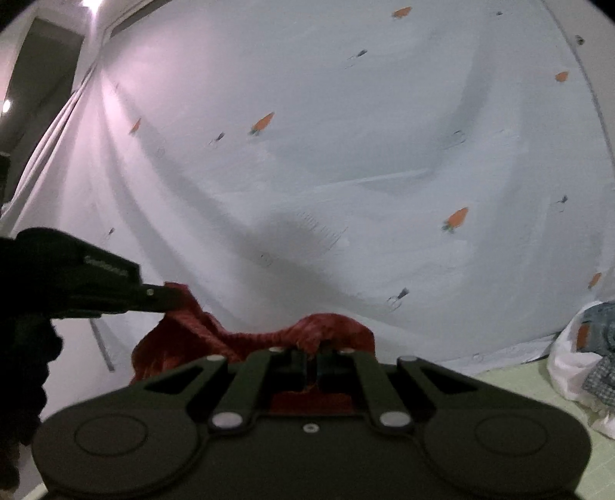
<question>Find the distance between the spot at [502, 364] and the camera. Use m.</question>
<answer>0.549 m</answer>
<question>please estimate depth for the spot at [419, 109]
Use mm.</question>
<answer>448 mm</answer>
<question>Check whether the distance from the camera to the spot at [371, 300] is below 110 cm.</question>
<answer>yes</answer>
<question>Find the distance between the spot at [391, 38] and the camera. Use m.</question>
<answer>0.416 m</answer>
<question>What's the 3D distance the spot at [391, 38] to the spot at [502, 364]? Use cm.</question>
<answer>75.6 cm</answer>
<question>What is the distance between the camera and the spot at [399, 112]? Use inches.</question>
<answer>18.0 in</answer>
